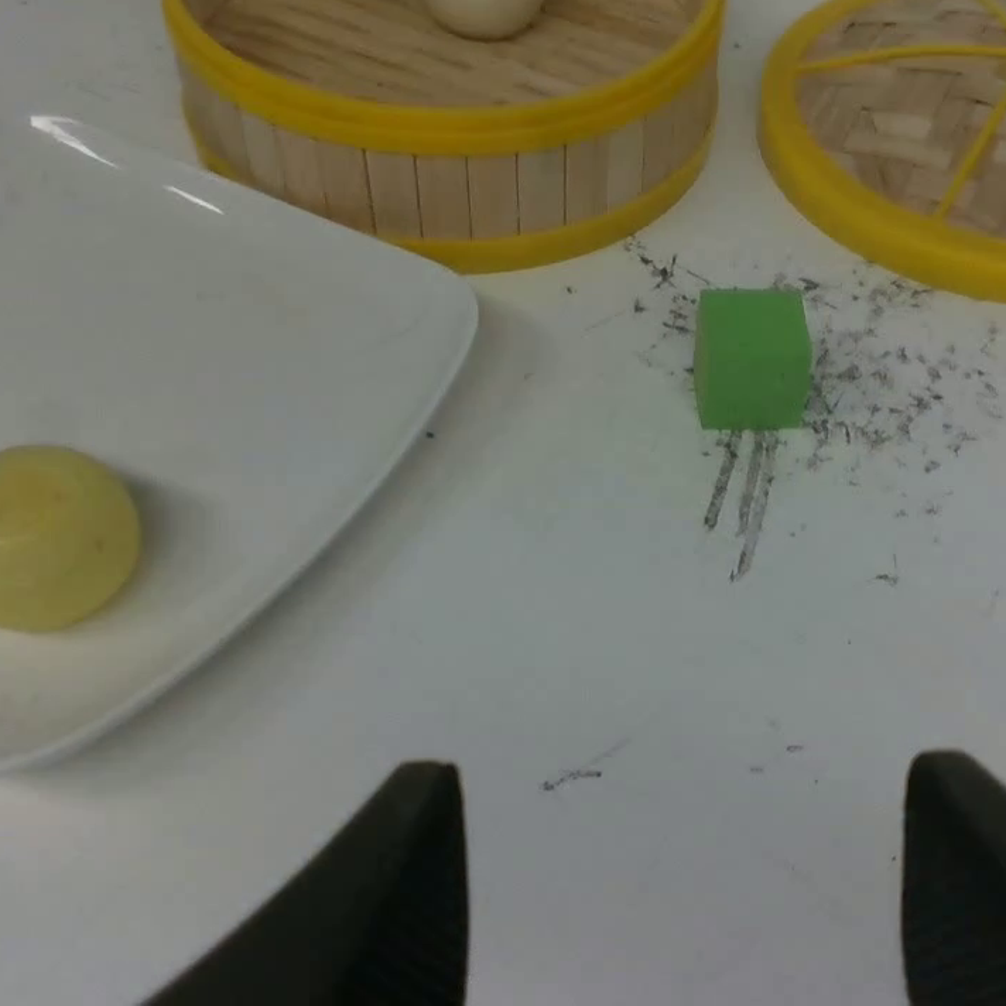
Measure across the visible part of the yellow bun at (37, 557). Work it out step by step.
Physical size: about 4.9 cm
Opposite edges: (37, 445), (37, 633)
Size in pixels = 633 - 445 = 188 px
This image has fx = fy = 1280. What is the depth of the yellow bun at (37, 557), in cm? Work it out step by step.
Distance = focal length * physical size / size in pixels = 1280 * 4.9 / 188 = 33.4 cm
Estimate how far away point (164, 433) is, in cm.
39.0
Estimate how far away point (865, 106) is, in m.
0.474
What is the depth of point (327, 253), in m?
0.437
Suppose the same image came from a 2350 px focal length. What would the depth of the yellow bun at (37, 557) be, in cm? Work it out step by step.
Distance = focal length * physical size / size in pixels = 2350 * 4.9 / 188 = 61.2 cm
